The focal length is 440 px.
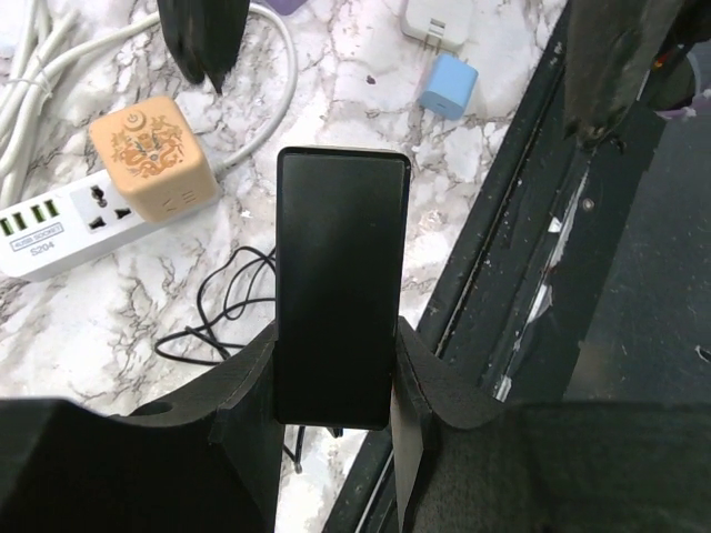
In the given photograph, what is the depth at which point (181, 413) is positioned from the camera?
70 millimetres

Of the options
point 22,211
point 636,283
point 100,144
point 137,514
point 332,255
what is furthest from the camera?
point 636,283

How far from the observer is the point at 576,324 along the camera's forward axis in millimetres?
417

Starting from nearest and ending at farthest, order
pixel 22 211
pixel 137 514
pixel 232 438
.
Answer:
pixel 137 514, pixel 232 438, pixel 22 211

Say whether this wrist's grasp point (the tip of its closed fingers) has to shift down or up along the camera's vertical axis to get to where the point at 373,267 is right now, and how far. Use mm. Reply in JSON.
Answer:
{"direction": "up", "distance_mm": 20}

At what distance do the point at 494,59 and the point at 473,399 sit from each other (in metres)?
0.444

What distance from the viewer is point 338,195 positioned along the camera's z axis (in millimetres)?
98

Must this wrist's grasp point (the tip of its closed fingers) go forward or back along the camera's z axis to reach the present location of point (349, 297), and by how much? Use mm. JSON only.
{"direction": "back", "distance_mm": 45}

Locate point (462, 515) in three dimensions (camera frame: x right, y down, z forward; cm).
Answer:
(1.3, 3.0, 5.3)

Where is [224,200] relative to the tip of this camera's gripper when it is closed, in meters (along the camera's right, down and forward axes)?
(-0.106, -0.079, 0.216)

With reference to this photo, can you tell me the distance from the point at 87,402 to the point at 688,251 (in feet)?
1.901

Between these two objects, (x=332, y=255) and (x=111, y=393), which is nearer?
(x=332, y=255)

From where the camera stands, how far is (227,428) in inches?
2.78

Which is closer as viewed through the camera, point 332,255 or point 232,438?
point 232,438

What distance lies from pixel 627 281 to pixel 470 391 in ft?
1.410

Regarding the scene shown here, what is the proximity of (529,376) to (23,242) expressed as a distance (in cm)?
42.2

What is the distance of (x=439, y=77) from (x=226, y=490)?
394 millimetres

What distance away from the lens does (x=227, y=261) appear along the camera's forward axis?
1.180 feet

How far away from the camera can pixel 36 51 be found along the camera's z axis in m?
0.347

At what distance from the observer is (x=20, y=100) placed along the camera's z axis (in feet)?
1.025

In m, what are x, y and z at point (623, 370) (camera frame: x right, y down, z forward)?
(0.258, 0.096, 0.421)

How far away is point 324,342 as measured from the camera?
0.351 ft

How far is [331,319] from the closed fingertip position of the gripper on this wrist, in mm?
44

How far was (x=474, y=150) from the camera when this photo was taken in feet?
1.373

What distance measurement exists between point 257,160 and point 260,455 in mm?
318

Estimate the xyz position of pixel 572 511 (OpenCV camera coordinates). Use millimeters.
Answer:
(15, 16, 30)
